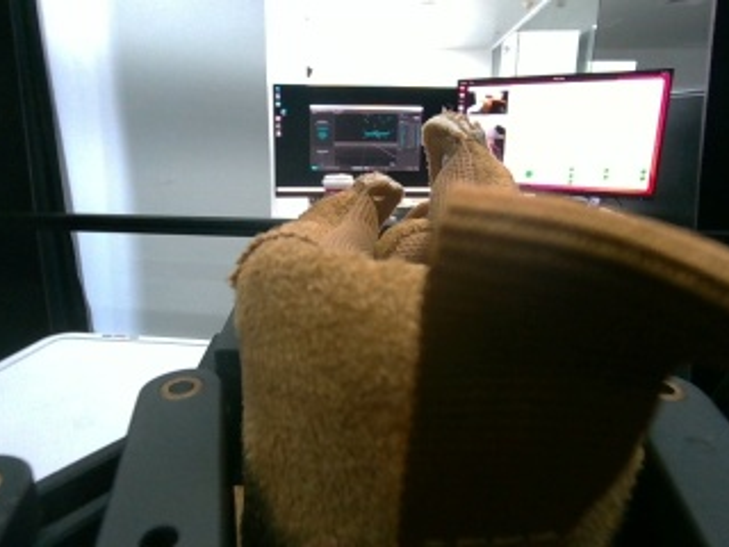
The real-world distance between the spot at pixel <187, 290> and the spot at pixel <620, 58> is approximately 1.74 m.
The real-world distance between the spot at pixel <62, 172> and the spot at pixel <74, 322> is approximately 0.47 m.
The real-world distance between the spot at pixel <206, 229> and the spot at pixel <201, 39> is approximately 0.74 m.
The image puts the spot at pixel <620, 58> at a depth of 1.79 m.
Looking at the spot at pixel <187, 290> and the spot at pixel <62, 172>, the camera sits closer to the spot at pixel <62, 172>.
